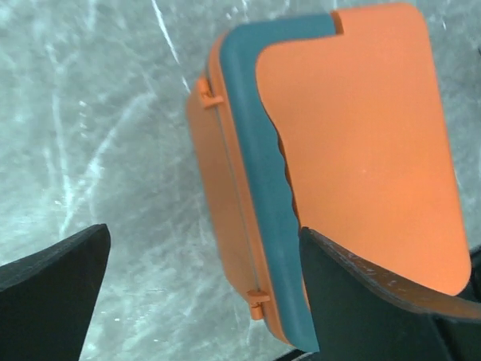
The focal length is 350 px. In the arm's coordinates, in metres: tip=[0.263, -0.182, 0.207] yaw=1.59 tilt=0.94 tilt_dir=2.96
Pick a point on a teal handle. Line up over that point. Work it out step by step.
Teal handle: pixel (263, 159)
Going straight down, the gripper lands at: (157, 215)
Offset right in the picture ≈ 0.046 m
Offset up in the picture ≈ 0.039 m
Picture right, in the arm's axes = (cos(yaw), sin(yaw)) = (cos(1.59), sin(1.59)) = (-0.019, 1.000)
Picture up, in the arm's axes = (-sin(yaw), cos(yaw)) = (-1.000, -0.019)
Move = offset right · picture right + offset up · picture up = 0.046 · (-0.019, 1.000) + 0.039 · (-1.000, -0.019) = (-0.040, 0.045) m
Goal = tip + move = (0.263, -0.182) + (-0.040, 0.045) = (0.223, -0.137) m
Length of the move = √((-0.040)² + 0.045²) = 0.060 m
Lined up before the move (within 0.02 m)? 0.060 ≥ 0.02, so no
